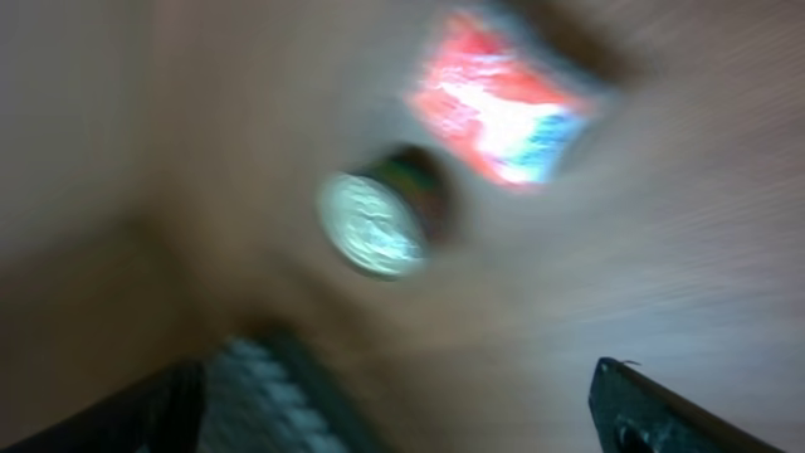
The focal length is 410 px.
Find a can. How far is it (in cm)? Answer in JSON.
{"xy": [384, 200], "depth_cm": 23.5}
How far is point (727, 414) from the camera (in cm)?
19.5
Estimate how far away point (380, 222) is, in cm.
24.8
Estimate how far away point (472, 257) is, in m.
0.256
